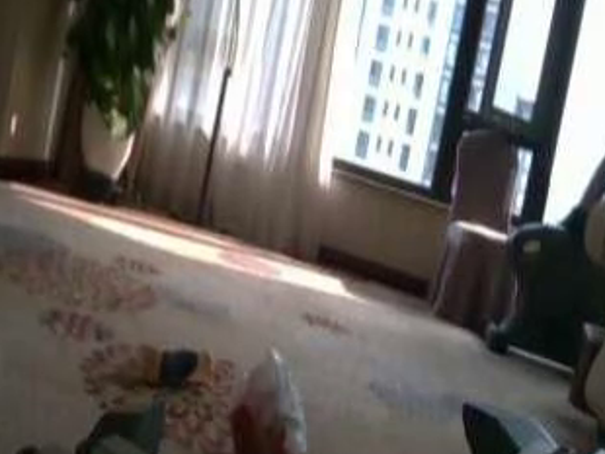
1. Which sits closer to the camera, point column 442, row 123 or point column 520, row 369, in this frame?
point column 520, row 369
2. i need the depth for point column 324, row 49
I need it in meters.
4.11
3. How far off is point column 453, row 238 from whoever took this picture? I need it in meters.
3.67
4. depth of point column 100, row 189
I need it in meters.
3.63
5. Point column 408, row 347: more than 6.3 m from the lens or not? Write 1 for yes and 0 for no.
0
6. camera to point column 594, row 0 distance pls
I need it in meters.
4.09
